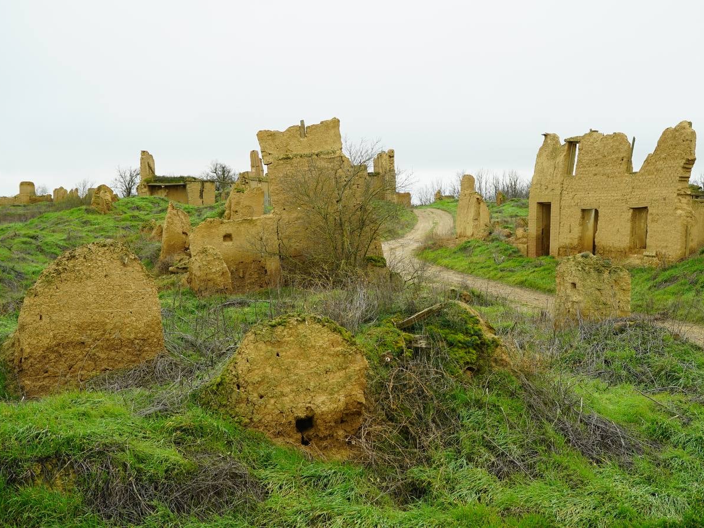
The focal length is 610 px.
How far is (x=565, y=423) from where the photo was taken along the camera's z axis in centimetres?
560

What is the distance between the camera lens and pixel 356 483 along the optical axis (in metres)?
4.70

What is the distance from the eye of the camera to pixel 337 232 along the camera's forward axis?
1360 centimetres

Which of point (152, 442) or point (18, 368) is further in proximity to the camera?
point (18, 368)

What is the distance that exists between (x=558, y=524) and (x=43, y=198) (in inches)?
1456

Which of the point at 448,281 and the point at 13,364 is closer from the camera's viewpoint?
the point at 13,364

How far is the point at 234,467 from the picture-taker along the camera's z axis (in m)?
4.51

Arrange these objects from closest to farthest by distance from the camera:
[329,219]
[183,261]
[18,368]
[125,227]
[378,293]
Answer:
[18,368], [378,293], [329,219], [183,261], [125,227]

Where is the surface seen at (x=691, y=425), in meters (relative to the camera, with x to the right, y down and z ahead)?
(3.47, 1.65, 6.01)

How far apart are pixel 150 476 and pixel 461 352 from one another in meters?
3.07

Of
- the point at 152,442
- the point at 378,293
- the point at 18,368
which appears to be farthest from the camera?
the point at 378,293

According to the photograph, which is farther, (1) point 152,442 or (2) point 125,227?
(2) point 125,227

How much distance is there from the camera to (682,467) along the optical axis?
537 centimetres

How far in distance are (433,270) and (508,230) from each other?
6.45 metres

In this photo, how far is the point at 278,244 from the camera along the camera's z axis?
13.8 m

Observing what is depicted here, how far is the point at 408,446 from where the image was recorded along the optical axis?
5.21m

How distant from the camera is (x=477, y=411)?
18.1 feet

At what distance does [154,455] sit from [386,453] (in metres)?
1.84

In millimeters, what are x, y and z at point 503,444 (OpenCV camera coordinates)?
(1325, 1580, 5247)

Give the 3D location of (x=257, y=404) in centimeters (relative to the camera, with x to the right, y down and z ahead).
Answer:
(-77, 115, 506)

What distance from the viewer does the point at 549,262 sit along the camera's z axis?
18.6 metres

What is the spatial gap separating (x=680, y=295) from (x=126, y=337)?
12562mm

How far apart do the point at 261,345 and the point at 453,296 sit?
6.33 metres
